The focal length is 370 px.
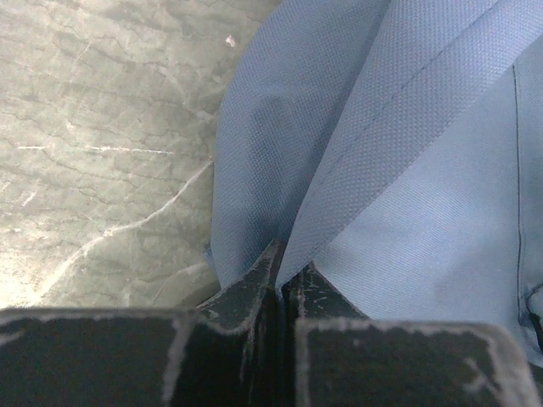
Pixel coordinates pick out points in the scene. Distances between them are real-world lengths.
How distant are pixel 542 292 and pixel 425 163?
0.478 ft

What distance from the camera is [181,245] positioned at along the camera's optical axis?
164 mm

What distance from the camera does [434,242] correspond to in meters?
0.207

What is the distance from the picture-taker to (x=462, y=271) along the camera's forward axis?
0.726ft

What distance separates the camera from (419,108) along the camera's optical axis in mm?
101

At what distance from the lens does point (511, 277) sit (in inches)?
9.42

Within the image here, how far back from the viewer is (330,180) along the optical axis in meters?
0.110

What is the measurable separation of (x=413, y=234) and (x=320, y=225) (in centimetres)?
11.2

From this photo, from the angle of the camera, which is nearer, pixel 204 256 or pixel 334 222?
pixel 334 222

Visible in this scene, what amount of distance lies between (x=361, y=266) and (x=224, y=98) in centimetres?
10.8

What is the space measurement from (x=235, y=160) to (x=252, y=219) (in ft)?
0.082

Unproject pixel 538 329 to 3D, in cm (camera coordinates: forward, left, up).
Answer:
(24.7, -19.4, -9.2)

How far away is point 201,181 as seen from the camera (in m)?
0.162

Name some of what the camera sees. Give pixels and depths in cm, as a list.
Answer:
- student bag (456, 169): 20.4 cm
- table (74, 127): 14.1 cm

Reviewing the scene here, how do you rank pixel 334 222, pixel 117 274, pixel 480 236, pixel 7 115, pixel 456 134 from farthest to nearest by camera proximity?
pixel 480 236 → pixel 456 134 → pixel 117 274 → pixel 7 115 → pixel 334 222

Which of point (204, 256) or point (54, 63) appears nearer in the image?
point (54, 63)

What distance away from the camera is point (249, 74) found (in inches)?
5.99

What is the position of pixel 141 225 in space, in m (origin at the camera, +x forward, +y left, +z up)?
(0.156, 0.053, -0.009)
